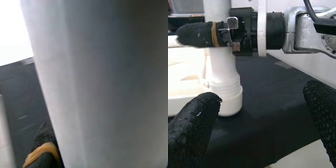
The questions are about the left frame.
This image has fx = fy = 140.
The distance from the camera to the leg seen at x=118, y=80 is 43 millimeters.
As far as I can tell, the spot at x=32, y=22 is 48 millimeters from the camera.
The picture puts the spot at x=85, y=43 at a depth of 41 millimeters.
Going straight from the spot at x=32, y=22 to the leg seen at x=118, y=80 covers 34 millimeters.
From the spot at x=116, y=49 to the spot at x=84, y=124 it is 30 millimeters.
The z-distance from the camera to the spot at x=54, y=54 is 47 millimeters.
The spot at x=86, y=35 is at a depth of 40 millimeters.
